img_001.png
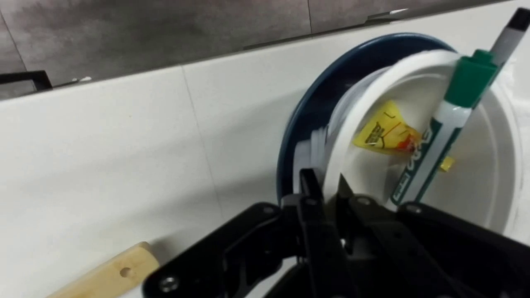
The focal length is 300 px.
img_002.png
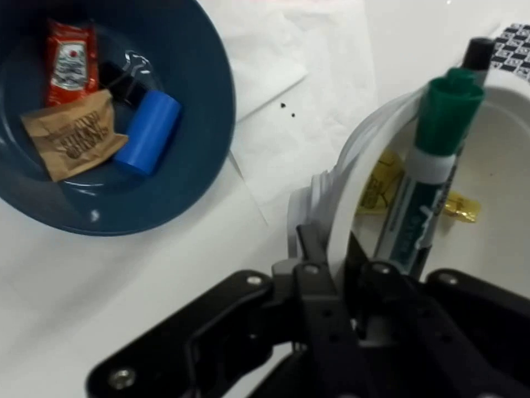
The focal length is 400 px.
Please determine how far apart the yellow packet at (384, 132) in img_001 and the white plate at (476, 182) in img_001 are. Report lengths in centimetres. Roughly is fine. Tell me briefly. Somewhere around 7 cm.
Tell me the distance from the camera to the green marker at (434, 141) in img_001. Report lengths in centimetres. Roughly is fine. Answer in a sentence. Its depth is about 16 cm.
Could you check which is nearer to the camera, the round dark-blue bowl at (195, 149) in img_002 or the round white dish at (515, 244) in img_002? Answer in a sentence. The round white dish is nearer.
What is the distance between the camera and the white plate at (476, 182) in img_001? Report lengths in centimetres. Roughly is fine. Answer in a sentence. The depth is 21 cm.
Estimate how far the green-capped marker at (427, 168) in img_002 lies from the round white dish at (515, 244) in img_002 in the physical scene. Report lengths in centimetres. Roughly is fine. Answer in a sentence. They're about 12 cm apart.
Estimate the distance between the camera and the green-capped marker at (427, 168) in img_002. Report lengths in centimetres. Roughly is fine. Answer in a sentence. I'd estimate 15 cm.
